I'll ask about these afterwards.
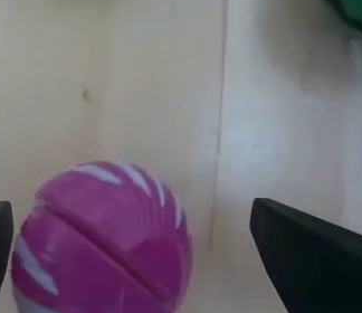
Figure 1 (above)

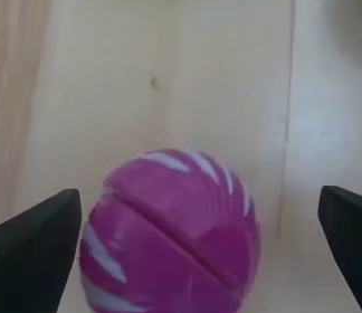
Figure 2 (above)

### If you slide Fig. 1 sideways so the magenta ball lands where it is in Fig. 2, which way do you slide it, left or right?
right

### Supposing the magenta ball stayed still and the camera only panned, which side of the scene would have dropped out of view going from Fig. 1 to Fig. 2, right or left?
right

